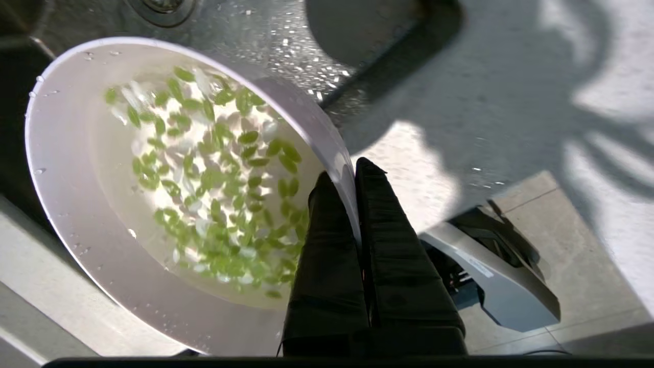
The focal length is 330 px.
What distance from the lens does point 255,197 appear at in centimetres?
14.1

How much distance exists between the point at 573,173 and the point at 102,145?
25.5 centimetres

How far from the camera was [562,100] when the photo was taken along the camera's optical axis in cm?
17.9

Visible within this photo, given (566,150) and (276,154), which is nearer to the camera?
(276,154)

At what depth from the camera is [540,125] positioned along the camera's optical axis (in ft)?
0.618

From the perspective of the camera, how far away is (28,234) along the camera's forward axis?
398 mm

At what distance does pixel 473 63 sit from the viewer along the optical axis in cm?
18.1

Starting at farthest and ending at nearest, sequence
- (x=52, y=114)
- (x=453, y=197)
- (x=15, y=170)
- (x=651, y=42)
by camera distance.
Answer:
1. (x=15, y=170)
2. (x=453, y=197)
3. (x=651, y=42)
4. (x=52, y=114)

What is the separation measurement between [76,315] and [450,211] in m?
0.528

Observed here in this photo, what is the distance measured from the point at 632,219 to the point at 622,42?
0.112 meters

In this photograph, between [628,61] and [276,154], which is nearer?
[276,154]

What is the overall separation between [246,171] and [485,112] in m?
0.144

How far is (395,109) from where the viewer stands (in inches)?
8.07

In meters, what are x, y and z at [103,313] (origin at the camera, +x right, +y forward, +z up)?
(-0.302, 0.439, -0.171)

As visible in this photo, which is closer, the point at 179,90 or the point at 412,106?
the point at 179,90

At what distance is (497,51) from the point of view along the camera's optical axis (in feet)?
0.577

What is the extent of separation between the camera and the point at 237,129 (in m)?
0.131

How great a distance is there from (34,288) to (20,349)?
95 mm

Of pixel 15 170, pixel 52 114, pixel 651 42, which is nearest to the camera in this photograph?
pixel 52 114

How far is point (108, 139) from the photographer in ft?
0.471

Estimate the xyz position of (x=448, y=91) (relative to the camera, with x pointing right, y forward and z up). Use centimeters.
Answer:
(7.1, 19.1, 5.6)

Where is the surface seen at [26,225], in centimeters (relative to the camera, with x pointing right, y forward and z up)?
(-37.1, 39.9, -4.7)

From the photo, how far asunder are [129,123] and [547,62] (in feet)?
0.684
